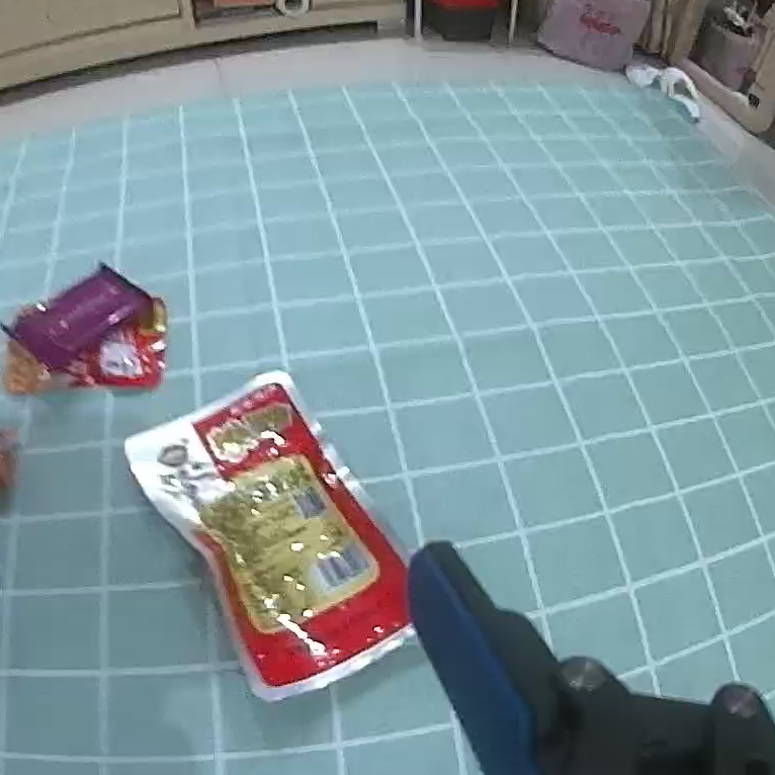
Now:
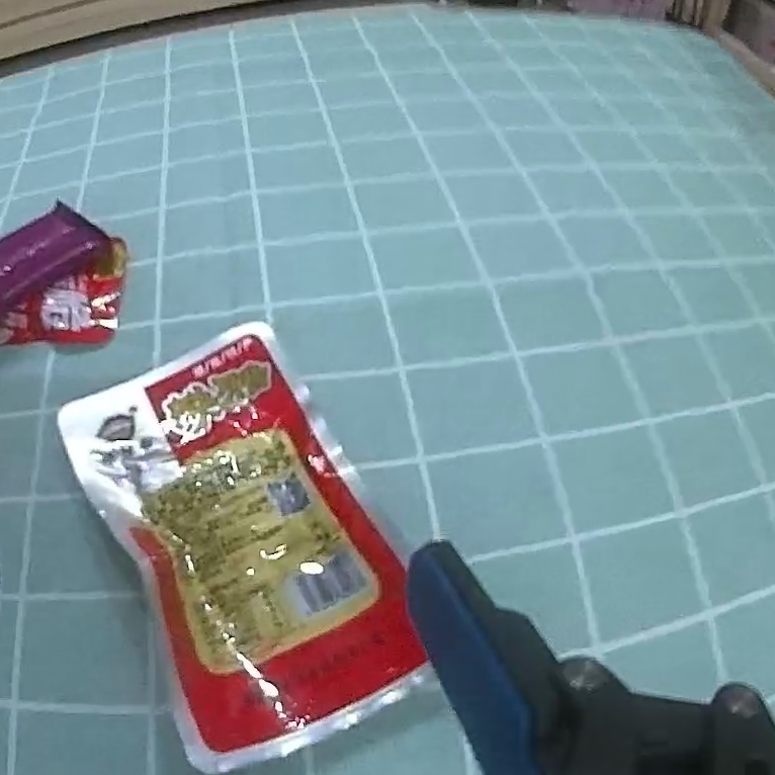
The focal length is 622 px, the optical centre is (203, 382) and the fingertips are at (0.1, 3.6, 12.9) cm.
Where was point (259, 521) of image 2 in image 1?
[288, 523]
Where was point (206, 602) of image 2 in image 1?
[253, 583]
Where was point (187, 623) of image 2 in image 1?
[241, 599]
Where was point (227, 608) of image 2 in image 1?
[268, 587]
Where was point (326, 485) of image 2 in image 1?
[337, 495]
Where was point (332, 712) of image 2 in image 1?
[350, 657]
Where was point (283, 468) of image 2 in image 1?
[304, 484]
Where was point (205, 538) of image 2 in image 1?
[249, 537]
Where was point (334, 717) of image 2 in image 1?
[352, 661]
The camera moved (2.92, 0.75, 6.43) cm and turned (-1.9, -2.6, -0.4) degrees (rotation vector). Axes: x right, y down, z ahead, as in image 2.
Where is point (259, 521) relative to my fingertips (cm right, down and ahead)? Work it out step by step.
Match in image 1: (288, 523)
Lens distortion: small
Corrected for the turn = (288, 523) rotated by (1.9, 2.6, 0.4) degrees = (315, 503)
Disparity in x = 315 − 259 = 56 px
Pixels from centre = 315 − 203 = 112 px
Depth = (focal length × move right − pixels from centre × move ahead) / disparity = (622 × 2.92 − 112 × 6.43) / 56 = (1816.24 − 720.16) / 56 = 1096.08 / 56 = 19.6 cm
Right of the camera = (x − centre x) × depth / focal length = (259 − 203) × 19.6 / 622 = 1.8 cm
Down from the camera = (y − centre y) × depth / focal length = (521 − 382) × 19.6 / 622 = 4.4 cm
From the fingertips = (right, down, depth) − fingertips = (1.8, 4.4, 19.6) − (0.1, 3.6, 12.9) = (1.7, 0.8, 6.7) cm
Between the fingers? no
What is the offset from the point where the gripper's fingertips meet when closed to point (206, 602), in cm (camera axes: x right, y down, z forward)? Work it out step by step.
Match in image 1: (253, 583)
Lens distortion: small
Corrected for the turn = (253, 583) rotated by (1.9, 2.6, 0.4) degrees = (280, 562)
Disparity in x = 280 − 206 = 74 px
Pixels from centre = 280 − 203 = 77 px
Depth = (focal length × move right − pixels from centre × move ahead) / disparity = (622 × 2.92 − 77 × 6.43) / 74 = (1816.24 − 495.11) / 74 = 1321.13 / 74 = 17.9 cm
Right of the camera ≈ 0.1 cm
Down from the camera ≈ 6.6 cm
From the fingertips = (right, down, depth) − fingertips = (0.1, 6.6, 17.9) − (0.1, 3.6, 12.9) = (0.0, 3.0, 5.0) cm
Between the fingers? no
